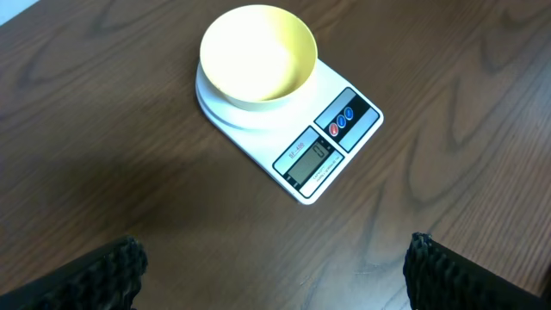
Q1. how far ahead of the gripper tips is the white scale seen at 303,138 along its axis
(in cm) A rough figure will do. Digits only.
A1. 23

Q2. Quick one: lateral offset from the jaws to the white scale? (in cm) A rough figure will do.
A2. right: 3

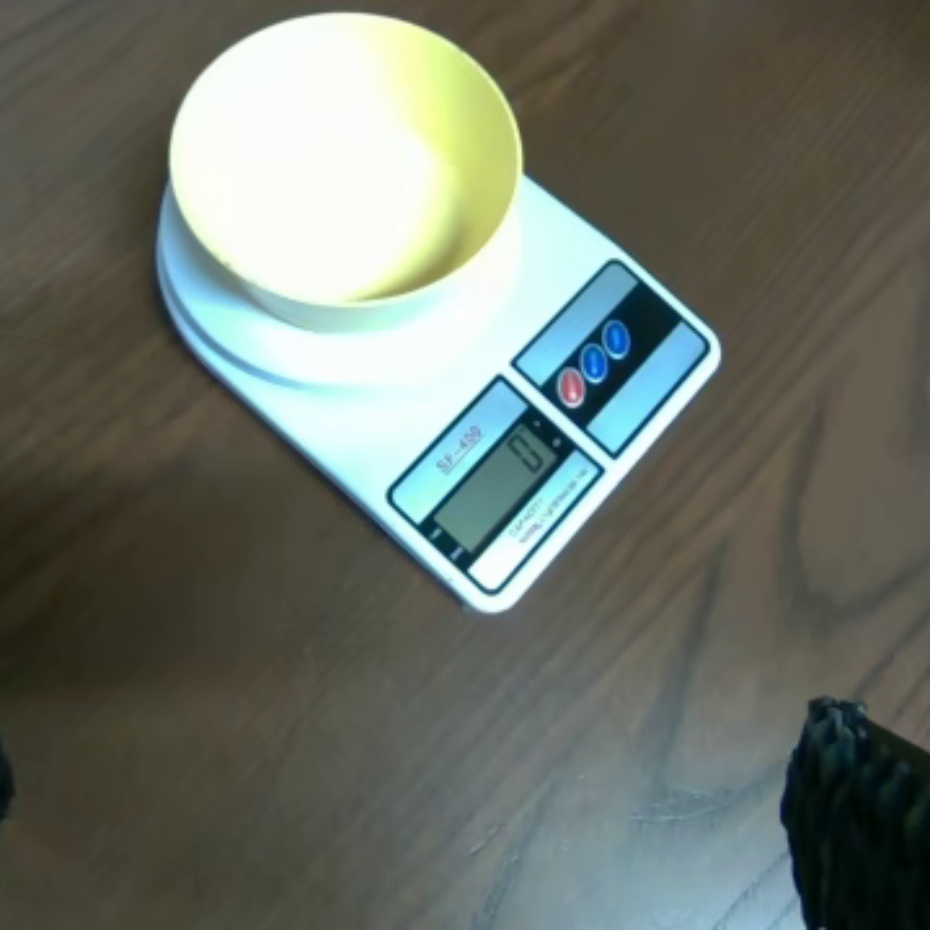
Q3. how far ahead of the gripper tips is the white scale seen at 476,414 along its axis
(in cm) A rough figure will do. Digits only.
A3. 23

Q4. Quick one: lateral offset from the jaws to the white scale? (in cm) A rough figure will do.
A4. right: 3

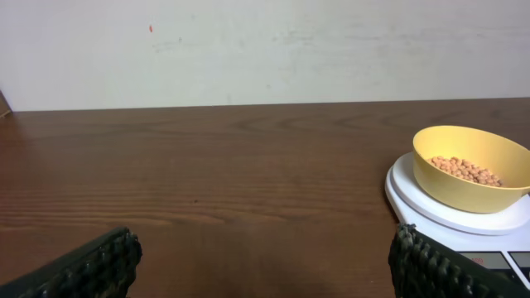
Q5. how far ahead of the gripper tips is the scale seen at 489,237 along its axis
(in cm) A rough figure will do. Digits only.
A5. 13

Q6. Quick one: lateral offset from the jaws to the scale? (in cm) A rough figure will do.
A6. right: 22

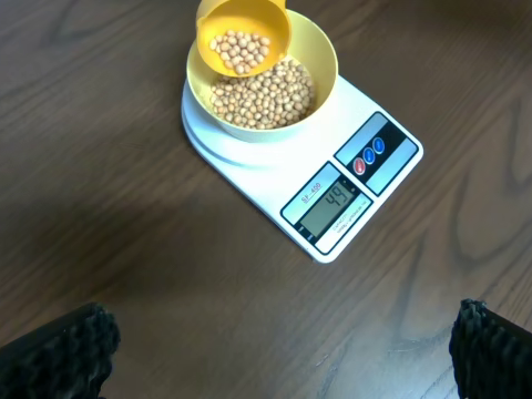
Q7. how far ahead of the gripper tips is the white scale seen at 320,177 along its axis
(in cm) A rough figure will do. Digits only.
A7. 23

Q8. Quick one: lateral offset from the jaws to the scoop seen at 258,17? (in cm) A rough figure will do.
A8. left: 2

